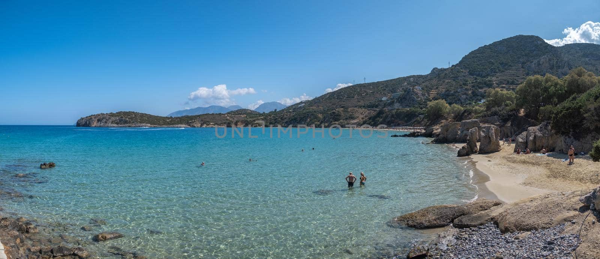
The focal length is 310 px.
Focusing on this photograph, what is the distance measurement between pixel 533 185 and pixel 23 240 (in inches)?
841

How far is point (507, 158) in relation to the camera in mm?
25422

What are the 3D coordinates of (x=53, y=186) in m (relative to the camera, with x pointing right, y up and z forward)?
(-14.31, -3.30, 17.78)

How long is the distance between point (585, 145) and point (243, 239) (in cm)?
2494

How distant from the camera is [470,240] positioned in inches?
352

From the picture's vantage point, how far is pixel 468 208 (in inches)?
433

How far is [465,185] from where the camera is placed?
17578mm

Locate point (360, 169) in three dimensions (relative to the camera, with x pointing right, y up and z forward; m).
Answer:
(4.86, -3.19, 24.62)

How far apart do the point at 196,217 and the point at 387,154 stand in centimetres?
2613

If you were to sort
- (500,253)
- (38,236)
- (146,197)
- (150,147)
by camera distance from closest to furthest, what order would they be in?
(500,253), (38,236), (146,197), (150,147)

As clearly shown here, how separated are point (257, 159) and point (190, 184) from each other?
12740 mm

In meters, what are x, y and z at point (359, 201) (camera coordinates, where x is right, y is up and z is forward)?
(2.88, -3.47, 14.77)

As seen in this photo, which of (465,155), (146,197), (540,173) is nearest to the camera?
(146,197)

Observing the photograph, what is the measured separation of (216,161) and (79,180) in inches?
451

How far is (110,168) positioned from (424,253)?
24.7 metres

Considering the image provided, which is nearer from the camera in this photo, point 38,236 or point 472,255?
point 472,255

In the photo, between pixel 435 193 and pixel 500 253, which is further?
pixel 435 193

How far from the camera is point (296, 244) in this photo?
32.8ft

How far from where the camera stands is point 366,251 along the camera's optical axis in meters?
9.33

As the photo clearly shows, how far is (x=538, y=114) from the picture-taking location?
130ft

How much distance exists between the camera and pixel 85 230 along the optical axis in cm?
1100

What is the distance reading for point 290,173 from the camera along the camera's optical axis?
22.5 meters

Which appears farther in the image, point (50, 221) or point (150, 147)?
point (150, 147)
